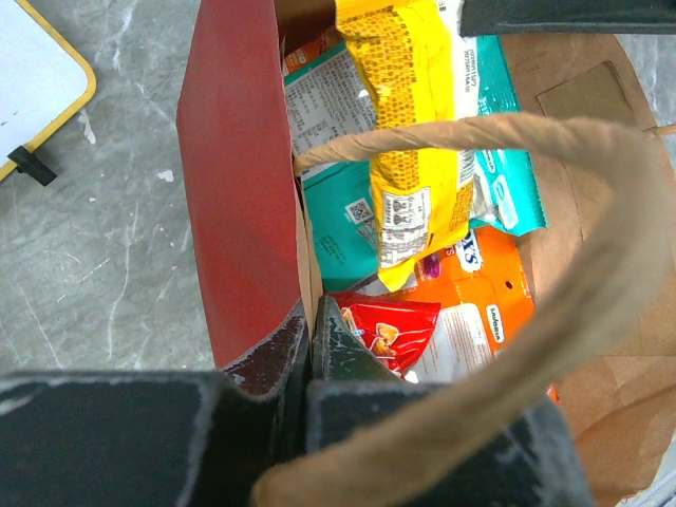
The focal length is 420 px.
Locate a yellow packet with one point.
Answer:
(406, 117)

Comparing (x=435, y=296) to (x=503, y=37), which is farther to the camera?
(x=435, y=296)

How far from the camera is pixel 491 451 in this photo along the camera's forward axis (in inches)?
1.20

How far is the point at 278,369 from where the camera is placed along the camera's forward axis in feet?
0.27

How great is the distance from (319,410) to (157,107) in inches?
15.94

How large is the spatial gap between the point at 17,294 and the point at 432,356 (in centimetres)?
32.0

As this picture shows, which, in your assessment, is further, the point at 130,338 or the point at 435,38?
the point at 130,338

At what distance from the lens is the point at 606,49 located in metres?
0.20

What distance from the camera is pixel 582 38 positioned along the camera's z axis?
0.20m

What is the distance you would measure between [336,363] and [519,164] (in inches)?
6.74

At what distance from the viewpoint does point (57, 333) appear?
0.33 metres

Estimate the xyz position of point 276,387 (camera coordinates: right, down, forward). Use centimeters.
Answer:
(-1.1, 2.3, 7.1)

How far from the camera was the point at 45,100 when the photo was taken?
31.9 centimetres

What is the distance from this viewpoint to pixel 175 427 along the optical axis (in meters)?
0.03

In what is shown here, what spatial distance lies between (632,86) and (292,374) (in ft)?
0.74

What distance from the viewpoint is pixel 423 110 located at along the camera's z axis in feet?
0.53

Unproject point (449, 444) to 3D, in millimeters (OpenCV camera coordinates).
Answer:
(9, 14, 31)

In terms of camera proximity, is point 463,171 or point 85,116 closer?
point 463,171
